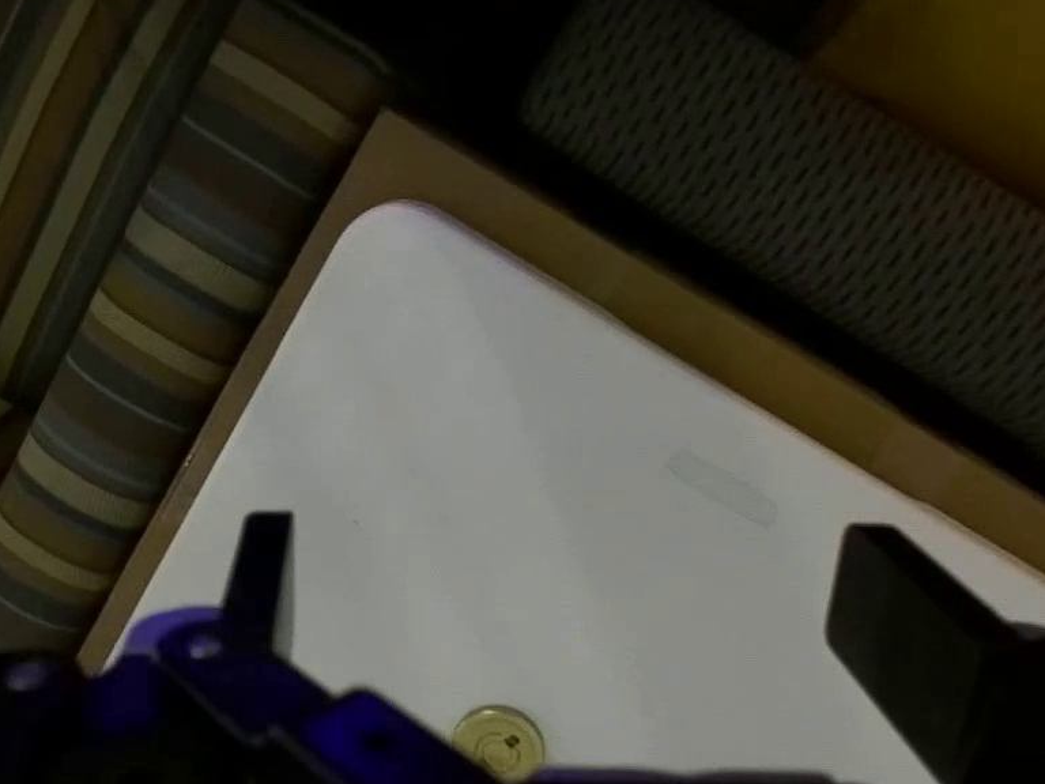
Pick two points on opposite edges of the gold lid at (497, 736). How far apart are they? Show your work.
Actual size ≈ 6.3 cm
Edge pixels: (467, 714), (538, 765)
Size in the image = √((538 − 467)² + (765 − 714)²) = 87 px
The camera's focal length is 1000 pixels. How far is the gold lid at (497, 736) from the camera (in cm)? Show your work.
Distance from the camera = focal length × actual size ÷ size in the image = 1000 × 6.3 ÷ 87 = 72.4 cm
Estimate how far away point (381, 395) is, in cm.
67.5
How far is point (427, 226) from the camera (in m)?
0.647
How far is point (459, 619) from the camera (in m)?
0.708
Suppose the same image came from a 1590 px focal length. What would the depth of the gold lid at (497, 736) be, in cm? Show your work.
Distance from the camera = focal length × actual size ÷ size in the image = 1590 × 6.3 ÷ 87 = 115.1 cm
